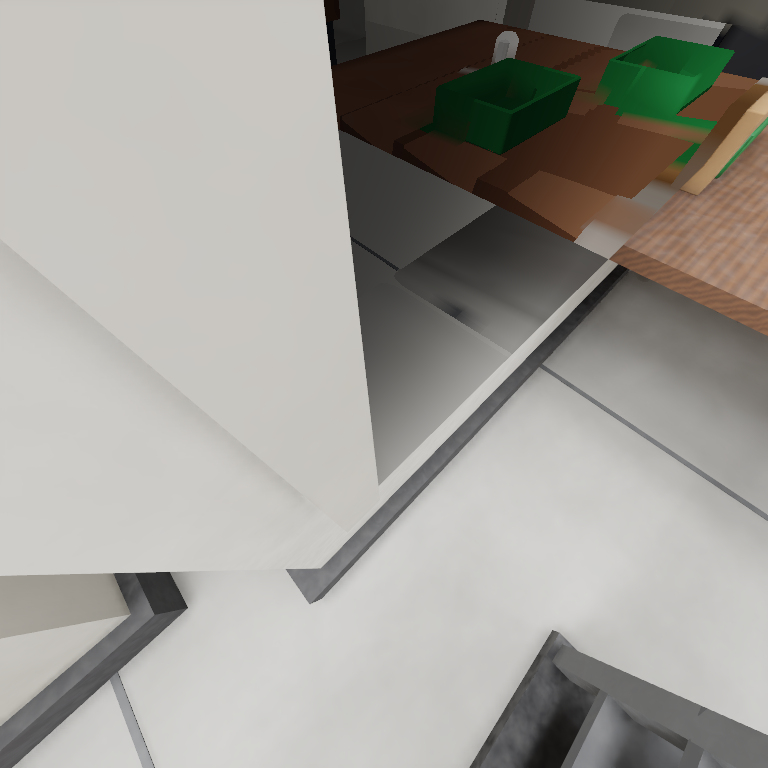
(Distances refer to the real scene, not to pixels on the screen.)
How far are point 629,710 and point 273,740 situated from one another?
37.32 inches

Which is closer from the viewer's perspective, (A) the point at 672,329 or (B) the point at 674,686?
(B) the point at 674,686

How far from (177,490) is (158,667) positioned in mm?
1265

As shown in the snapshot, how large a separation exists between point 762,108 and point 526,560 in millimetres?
1452

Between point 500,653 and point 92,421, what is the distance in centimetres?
131.0

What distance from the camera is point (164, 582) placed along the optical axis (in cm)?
105.5

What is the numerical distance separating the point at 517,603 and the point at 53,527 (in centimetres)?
129.3

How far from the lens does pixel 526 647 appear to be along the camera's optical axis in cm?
100.4

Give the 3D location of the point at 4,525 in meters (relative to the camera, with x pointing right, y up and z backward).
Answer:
(-0.183, -0.068, -0.149)

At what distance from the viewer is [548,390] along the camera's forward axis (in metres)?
1.490

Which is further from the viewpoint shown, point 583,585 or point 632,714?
point 583,585

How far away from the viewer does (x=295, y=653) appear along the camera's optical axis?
100.3 centimetres

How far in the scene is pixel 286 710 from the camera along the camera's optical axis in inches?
36.82

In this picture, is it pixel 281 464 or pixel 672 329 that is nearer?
pixel 281 464

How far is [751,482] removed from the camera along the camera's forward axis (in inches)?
49.67

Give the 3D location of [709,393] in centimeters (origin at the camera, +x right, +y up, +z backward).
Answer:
(155.3, -4.5, -147.2)

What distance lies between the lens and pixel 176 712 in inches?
36.83

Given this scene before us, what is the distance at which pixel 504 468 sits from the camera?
1.301 m

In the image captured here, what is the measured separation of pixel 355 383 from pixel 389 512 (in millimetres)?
981

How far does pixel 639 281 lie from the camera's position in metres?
1.866

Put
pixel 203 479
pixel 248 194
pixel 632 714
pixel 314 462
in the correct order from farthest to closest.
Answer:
pixel 632 714 → pixel 203 479 → pixel 314 462 → pixel 248 194

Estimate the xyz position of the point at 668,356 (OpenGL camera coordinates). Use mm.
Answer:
(1460, 141, -1584)

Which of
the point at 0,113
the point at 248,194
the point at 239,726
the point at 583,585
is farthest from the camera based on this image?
the point at 583,585
